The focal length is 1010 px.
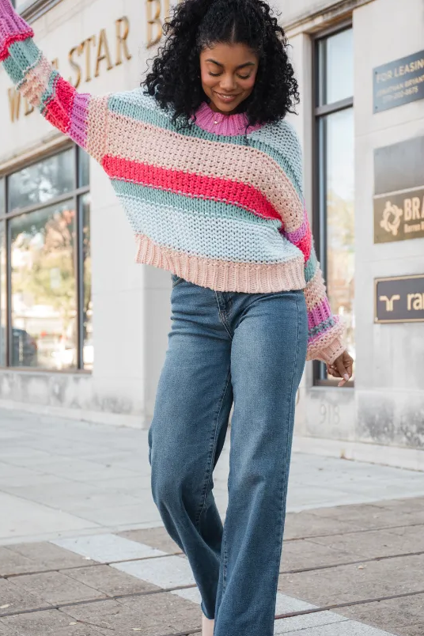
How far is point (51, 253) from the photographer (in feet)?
45.3

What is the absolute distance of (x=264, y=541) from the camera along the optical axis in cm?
278

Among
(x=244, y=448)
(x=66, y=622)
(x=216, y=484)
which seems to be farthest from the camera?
(x=216, y=484)

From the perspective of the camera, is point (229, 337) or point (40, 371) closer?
point (229, 337)

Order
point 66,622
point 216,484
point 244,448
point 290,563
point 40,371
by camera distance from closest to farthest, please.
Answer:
point 244,448, point 66,622, point 290,563, point 216,484, point 40,371

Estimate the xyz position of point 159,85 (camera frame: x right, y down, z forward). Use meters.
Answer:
(-0.15, -0.67, 2.94)

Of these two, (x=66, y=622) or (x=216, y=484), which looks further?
(x=216, y=484)

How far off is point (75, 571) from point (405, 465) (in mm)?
3923

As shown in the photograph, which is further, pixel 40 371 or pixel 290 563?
pixel 40 371

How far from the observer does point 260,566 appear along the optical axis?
277cm

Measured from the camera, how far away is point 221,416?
292cm

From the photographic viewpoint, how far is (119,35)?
457 inches

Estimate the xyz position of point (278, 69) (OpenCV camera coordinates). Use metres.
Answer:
(0.19, -0.71, 2.92)

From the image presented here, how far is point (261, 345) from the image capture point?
278 centimetres

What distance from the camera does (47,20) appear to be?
43.4 ft

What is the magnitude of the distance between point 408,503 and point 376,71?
3.69 metres

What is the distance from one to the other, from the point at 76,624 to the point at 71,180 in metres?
10.1

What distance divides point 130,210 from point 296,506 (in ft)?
10.7

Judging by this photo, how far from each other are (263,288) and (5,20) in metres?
1.12

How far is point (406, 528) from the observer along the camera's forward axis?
5123mm

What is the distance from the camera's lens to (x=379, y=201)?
798 cm

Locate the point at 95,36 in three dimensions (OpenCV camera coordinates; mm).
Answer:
(-1397, -3365, 12147)

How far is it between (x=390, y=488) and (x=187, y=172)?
4218 millimetres
